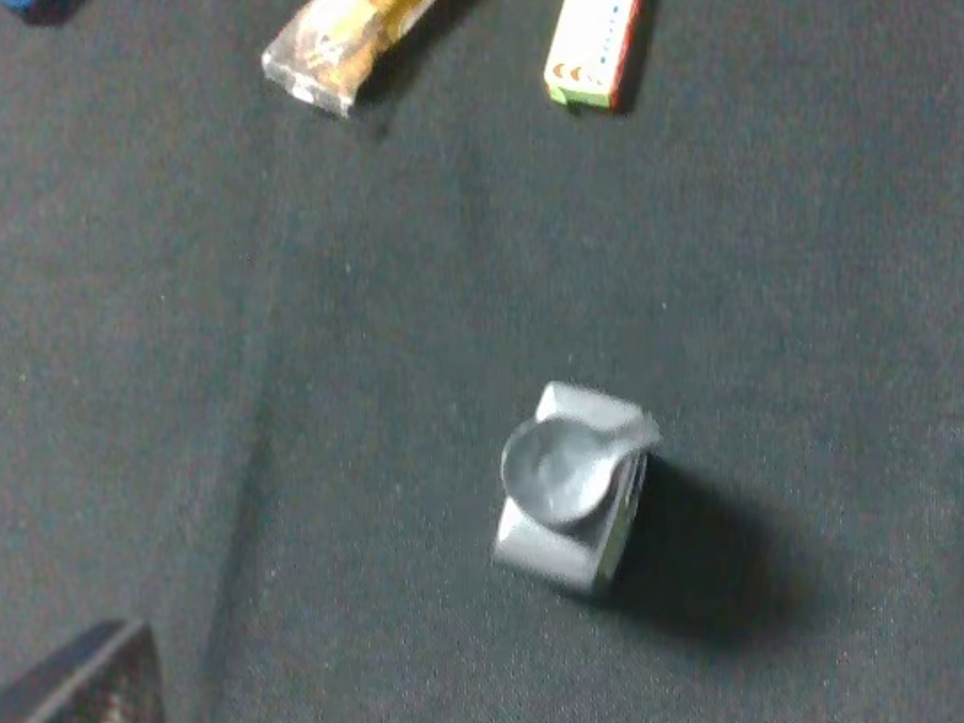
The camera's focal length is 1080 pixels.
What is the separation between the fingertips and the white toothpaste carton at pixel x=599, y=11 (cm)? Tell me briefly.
Roughly 39.8 centimeters.
